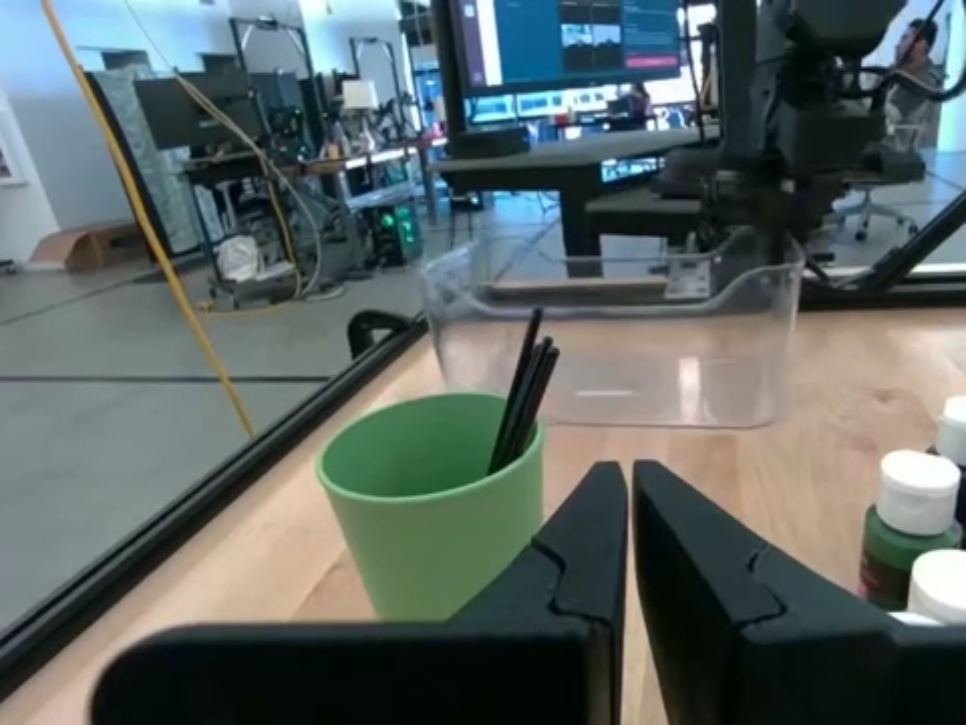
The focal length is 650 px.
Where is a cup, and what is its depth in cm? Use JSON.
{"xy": [441, 520], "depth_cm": 21.4}
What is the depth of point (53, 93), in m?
5.067
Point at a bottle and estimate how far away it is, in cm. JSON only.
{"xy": [910, 526], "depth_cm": 23.6}
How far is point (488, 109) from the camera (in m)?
1.270
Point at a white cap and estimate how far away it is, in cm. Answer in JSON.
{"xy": [920, 474], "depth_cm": 23.6}
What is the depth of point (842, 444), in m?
0.450
